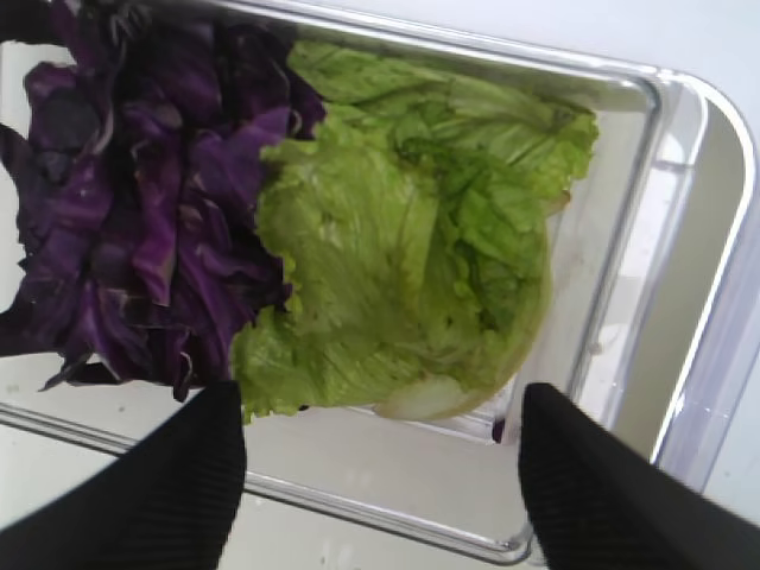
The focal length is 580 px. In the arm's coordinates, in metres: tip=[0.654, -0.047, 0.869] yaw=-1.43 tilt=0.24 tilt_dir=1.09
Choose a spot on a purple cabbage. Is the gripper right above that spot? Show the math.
Purple cabbage: pixel (138, 172)
Going straight down, the gripper lands at: (415, 341)
Gap right in the picture ~ -0.088 m
Gap up in the picture ~ 0.045 m
Picture right, in the arm's axes = (cos(yaw), sin(yaw)) = (cos(-1.43), sin(-1.43)) = (0.140, -0.990)
Picture up, in the arm's axes = (-sin(yaw), cos(yaw)) = (0.990, 0.140)
Move = gap right * picture right + gap up * picture up = -0.088 * (0.140, -0.990) + 0.045 * (0.990, 0.140) = (0.032, 0.093) m
Goal = tip + move = (0.654, -0.047) + (0.032, 0.093) = (0.686, 0.046) m
Length of the move = sqrt(0.032**2 + 0.093**2) = 0.098 m
Lined up (within 0.02 m)? 0.098 >= 0.02, so no
